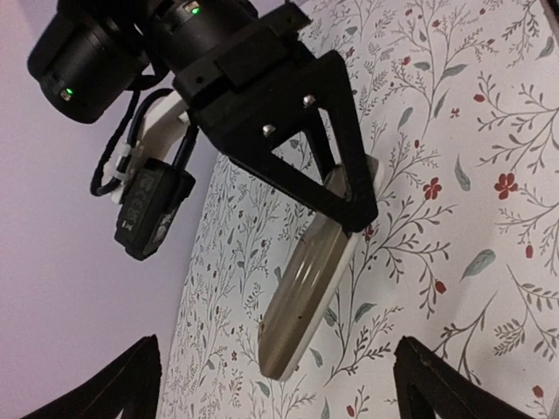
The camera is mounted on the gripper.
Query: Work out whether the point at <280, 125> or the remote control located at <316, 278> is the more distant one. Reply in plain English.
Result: The remote control located at <316, 278>, it's more distant.
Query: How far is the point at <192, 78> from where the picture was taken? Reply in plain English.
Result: About 10.7 cm.
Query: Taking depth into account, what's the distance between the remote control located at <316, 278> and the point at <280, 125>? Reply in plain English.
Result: Best guess: 7.5 cm.
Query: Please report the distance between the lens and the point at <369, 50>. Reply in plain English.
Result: 33.5 cm or so.
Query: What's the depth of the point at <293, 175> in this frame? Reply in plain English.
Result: It's roughly 12.4 cm from the lens.
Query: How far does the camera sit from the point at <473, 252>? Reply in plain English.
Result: Somewhere near 17.4 cm.
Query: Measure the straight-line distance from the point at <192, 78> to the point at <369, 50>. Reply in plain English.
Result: About 31.1 cm, straight-line.
